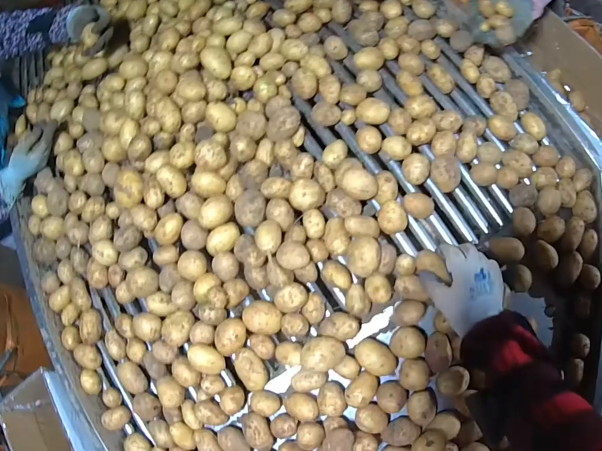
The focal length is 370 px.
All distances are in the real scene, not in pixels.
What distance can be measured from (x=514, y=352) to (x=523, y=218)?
246 mm

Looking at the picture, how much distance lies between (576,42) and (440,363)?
31.10 inches

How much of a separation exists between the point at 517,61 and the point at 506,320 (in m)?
0.494

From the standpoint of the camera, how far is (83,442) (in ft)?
1.659

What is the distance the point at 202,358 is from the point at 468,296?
0.367 meters

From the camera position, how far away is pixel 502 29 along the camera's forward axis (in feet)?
1.597

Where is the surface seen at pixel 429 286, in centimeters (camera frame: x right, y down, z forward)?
(16.9, 7.9, 46.6)

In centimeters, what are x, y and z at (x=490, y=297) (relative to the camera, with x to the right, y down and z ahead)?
(22.8, 8.4, 40.4)

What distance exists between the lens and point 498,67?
1.880ft

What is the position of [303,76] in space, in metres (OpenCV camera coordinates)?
(-0.001, -0.255, 0.603)

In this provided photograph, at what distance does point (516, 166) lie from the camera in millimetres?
525

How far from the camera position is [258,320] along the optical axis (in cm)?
50.7

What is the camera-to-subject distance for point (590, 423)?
0.746ft

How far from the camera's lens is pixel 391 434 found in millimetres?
449

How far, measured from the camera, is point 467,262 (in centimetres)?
42.6

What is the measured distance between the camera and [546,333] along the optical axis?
471 millimetres

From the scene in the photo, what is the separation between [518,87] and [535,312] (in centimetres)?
39.8
